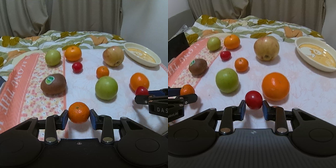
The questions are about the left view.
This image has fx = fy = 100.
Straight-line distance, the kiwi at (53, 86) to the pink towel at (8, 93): thirteen centimetres.
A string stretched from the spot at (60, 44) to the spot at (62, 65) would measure seventy centimetres.
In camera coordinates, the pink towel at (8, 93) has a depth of twenty centimetres.
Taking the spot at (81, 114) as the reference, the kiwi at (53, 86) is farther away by seven centimetres.
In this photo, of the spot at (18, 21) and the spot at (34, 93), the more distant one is the spot at (18, 21).
